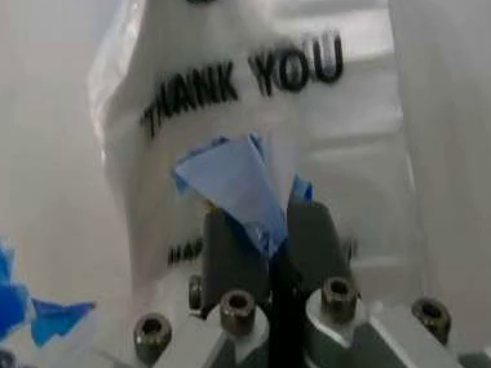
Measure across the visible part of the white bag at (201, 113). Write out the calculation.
True span ≈ 26.8 cm
Endpoints: (94, 128), (396, 86)
Span in the image = √((396 − 94)² + (128 − 86)²) = 305 px
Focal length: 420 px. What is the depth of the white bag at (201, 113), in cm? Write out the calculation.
Depth = focal length × true span ÷ span in the image = 420 × 26.8 ÷ 305 = 36.9 cm
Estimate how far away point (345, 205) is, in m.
0.385
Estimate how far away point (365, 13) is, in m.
0.349
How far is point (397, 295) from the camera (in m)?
0.387
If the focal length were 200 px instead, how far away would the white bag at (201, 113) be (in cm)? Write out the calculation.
Depth = focal length × true span ÷ span in the image = 200 × 26.8 ÷ 305 = 17.6 cm
